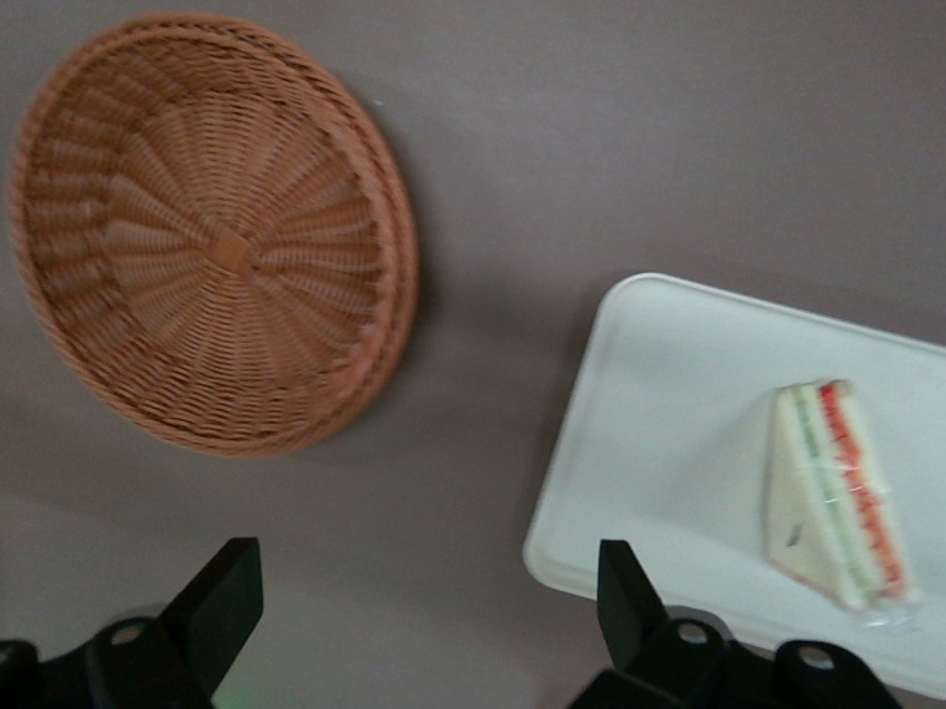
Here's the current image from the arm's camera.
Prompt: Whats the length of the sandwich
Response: roughly 0.146 meters

